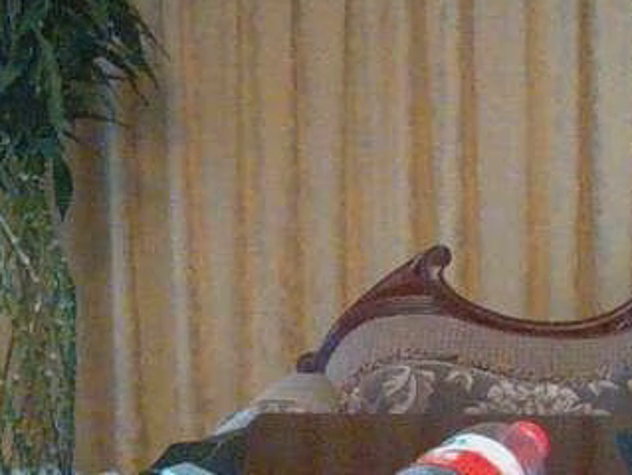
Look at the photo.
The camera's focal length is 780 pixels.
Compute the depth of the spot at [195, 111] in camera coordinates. About 2.523 m from the camera.
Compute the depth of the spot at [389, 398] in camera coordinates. About 1.582 m from the camera.
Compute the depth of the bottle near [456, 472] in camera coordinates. About 0.383 m from the camera.
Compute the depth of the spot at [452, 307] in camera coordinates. About 1.846 m from the camera.
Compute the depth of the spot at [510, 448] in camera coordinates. About 0.422 m from the camera.
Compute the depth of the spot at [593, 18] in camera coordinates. About 2.239 m from the camera.
